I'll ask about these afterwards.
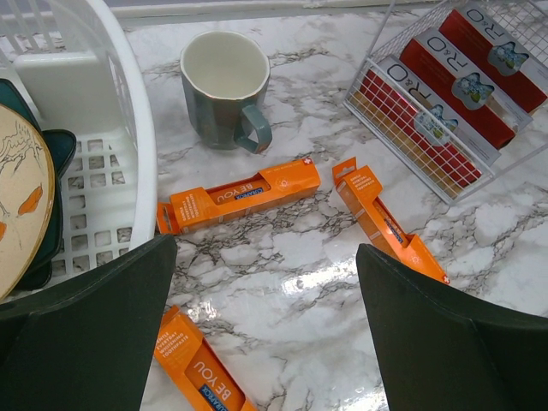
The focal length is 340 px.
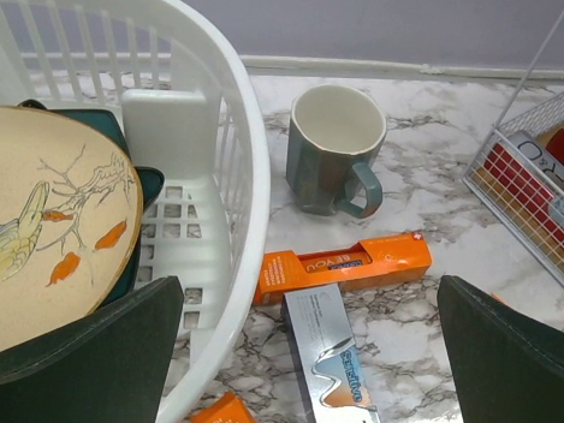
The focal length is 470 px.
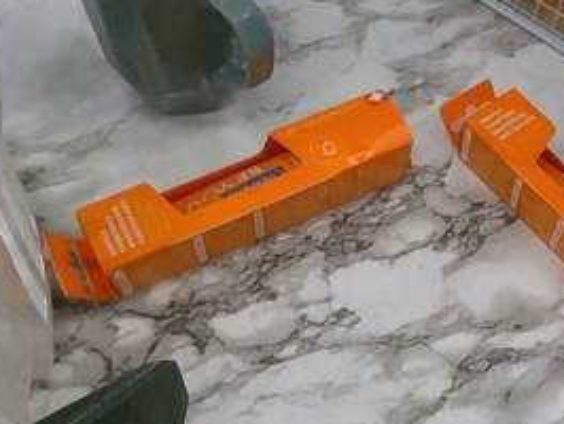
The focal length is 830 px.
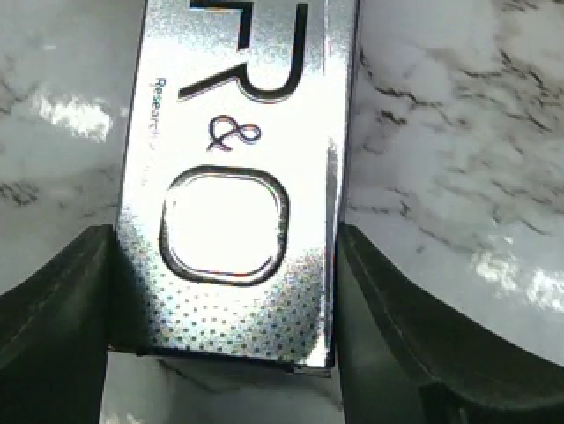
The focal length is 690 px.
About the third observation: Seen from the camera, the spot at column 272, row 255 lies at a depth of 42 centimetres.
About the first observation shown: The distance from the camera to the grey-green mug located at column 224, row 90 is 32 centimetres.
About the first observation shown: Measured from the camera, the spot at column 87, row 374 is 8 centimetres away.
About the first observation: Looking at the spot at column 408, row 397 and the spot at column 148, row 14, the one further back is the spot at column 148, row 14.
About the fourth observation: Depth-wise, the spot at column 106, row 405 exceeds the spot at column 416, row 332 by 9 centimetres.
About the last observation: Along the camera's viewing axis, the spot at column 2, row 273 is 18 centimetres out.
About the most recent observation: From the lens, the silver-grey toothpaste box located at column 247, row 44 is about 14 centimetres away.
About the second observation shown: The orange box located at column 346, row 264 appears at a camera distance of 41 centimetres.
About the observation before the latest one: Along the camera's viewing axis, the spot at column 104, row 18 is 40 centimetres out.
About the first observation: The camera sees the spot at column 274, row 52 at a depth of 47 centimetres.
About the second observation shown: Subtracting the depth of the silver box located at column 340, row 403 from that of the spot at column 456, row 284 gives -21 centimetres.
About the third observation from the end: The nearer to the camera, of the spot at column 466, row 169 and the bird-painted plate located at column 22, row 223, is the bird-painted plate located at column 22, row 223.
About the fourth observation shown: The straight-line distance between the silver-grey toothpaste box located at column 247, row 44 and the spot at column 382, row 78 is 5 centimetres.
